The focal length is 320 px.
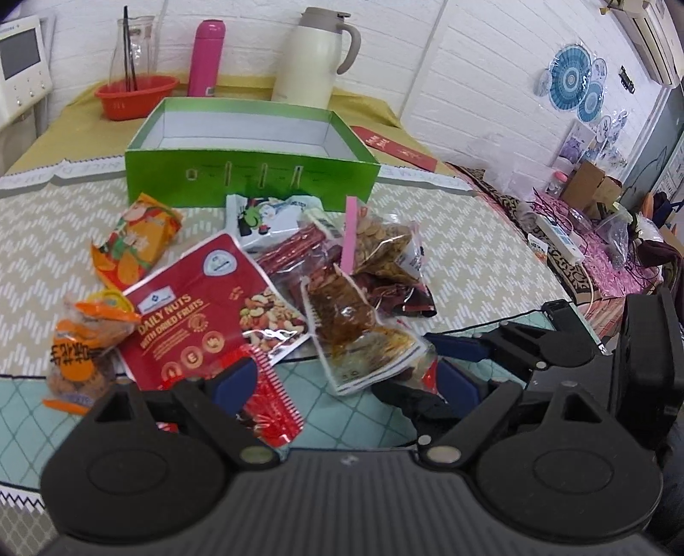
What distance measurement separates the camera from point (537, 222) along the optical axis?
0.841 m

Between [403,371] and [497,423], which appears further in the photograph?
[403,371]

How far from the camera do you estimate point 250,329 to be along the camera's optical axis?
0.207 meters

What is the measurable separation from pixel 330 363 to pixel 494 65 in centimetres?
103.9

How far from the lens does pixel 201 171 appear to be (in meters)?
0.279

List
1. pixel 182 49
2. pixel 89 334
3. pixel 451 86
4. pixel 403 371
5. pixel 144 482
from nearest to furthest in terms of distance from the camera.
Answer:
pixel 144 482, pixel 89 334, pixel 403 371, pixel 182 49, pixel 451 86

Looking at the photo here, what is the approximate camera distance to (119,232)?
22.0 centimetres

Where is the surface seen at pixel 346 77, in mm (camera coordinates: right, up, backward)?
(-17, 531, -694)

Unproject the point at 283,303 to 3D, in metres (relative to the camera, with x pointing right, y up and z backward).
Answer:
(-0.052, -0.014, -0.234)

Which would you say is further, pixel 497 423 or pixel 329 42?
pixel 329 42

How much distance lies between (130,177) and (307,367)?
25.5 centimetres

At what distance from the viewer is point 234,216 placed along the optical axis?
29.5cm

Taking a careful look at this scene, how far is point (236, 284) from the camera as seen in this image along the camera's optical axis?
0.227m

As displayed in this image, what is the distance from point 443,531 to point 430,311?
0.259 m

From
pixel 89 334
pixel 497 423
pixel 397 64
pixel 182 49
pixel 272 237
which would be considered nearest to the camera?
pixel 497 423

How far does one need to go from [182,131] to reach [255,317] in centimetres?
38.2

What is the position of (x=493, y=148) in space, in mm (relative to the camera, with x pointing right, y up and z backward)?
(513, 496, -1009)

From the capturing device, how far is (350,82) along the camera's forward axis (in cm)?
70.9

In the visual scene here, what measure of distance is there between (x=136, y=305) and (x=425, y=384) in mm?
222

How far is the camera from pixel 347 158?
0.427m

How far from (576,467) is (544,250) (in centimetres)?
81.1

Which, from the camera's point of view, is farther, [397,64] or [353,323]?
[397,64]

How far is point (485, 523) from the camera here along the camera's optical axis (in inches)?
1.52
